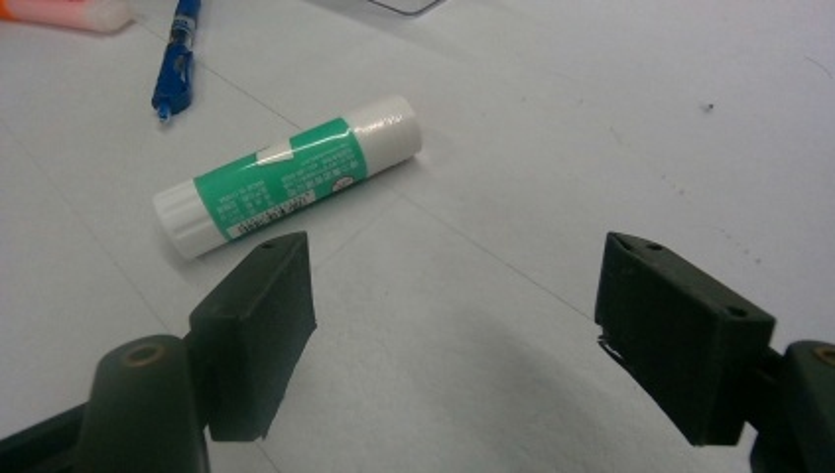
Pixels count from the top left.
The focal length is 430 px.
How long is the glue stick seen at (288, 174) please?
I make the glue stick seen at (288, 174) about 9.7 centimeters.
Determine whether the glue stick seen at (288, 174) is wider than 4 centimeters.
no
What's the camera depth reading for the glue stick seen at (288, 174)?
That's 14.9 centimeters.
